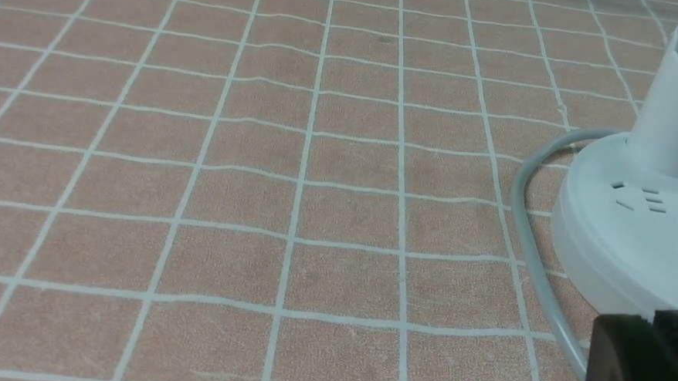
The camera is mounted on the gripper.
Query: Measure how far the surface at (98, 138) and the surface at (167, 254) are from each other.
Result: Around 9.4 cm
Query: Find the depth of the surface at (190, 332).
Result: Around 27.7 cm
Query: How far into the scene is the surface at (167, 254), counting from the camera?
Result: Around 30.9 cm
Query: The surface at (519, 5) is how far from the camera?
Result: Around 56.0 cm
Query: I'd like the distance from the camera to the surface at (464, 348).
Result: Around 28.0 cm
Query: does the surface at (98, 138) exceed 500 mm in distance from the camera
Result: No
